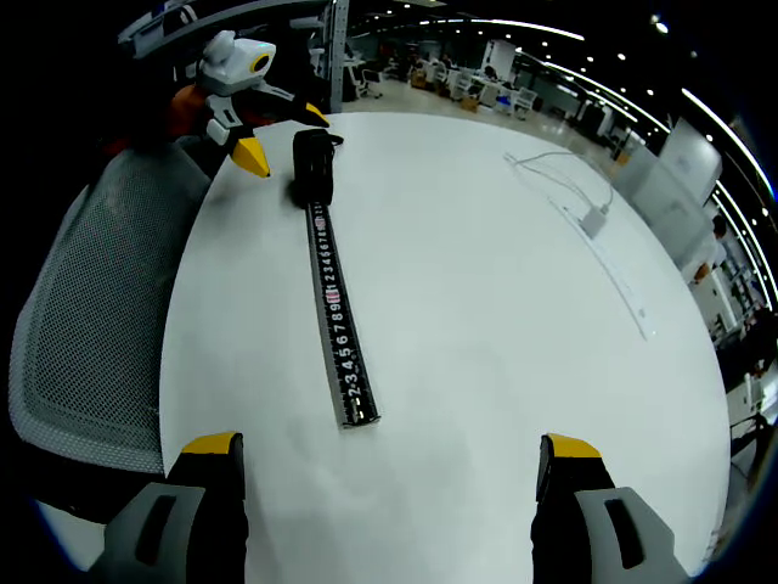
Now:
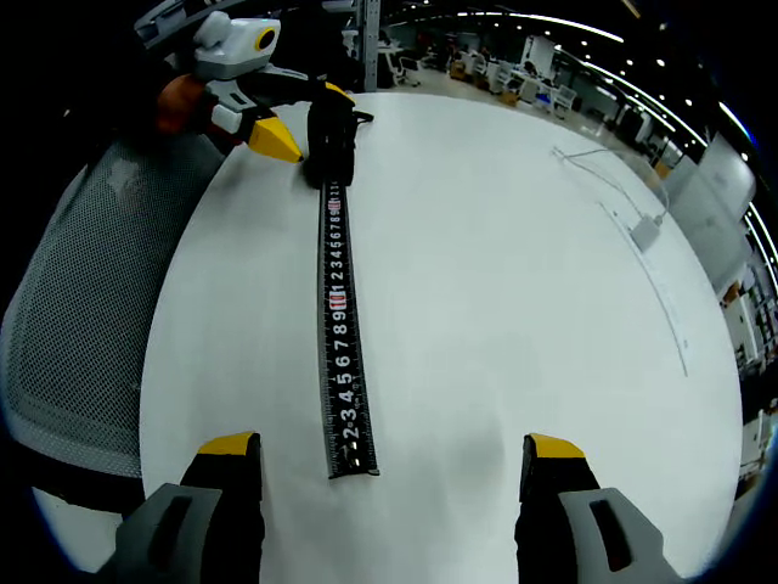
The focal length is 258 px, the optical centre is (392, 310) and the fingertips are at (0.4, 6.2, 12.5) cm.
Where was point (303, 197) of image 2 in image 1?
[291, 216]
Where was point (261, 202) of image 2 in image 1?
[254, 218]
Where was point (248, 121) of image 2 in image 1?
[233, 138]
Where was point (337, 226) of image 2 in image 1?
[324, 240]
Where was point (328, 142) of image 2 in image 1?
[313, 170]
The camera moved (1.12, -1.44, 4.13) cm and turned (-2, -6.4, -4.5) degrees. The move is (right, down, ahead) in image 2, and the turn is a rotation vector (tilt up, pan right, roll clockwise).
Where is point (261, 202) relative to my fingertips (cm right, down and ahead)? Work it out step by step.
Same point in image 1: (254, 218)
Lens distortion: large, but it has little effect on this depth
Corrected for the turn = (254, 218) rotated by (2, 6.4, 4.5) degrees = (295, 203)
Shift in x = 295 - 261 = 34 px
Pixels from centre = 295 - 392 = -97 px
Depth = (focal length * move right - pixels from centre * move ahead) / shift = (258 * 1.12 - (-97) * 4.13) / 34 = (288.96 - (-400.61)) / 34 = 689.57 / 34 = 20.3 cm
Right of the camera ~ -12.1 cm
Down from the camera ~ -10.0 cm
Offset = (right, down, depth) - fingertips = (-12.1, -10.0, 20.3) - (0.4, 6.2, 12.5) = (-12.5, -16.2, 7.8) cm
If I closed now, would that point be between the fingertips? no
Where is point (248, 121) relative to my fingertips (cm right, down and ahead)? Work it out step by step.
Same point in image 1: (233, 138)
Lens distortion: too large to triangulate
Depth ~ 13.3 cm
Right of the camera ~ -10.9 cm
Down from the camera ~ -14.4 cm
Offset = (right, down, depth) - fingertips = (-10.9, -14.4, 13.3) - (0.4, 6.2, 12.5) = (-11.3, -20.6, 0.8) cm
If I closed now, would that point be between the fingertips? no
